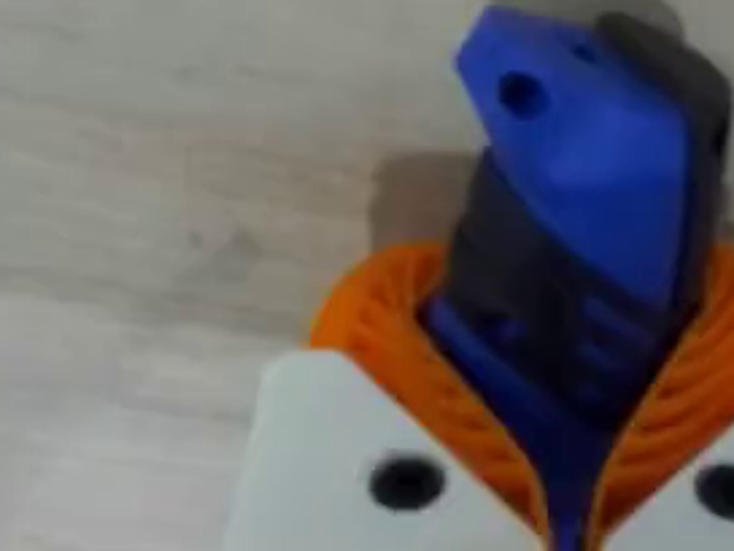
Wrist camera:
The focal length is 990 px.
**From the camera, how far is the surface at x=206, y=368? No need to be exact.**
Roughly 22 cm.

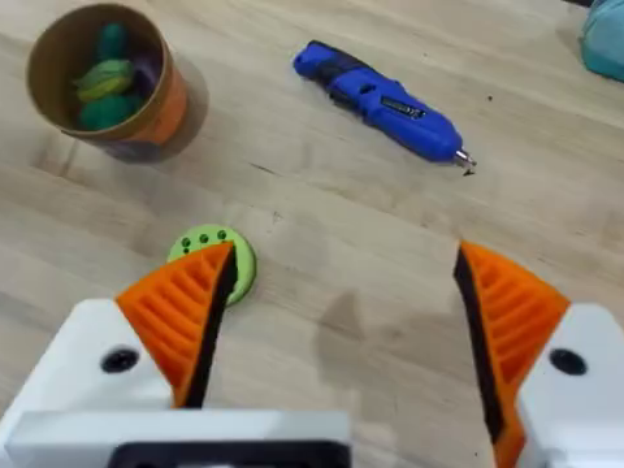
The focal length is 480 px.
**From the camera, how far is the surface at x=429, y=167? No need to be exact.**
Roughly 51 cm.

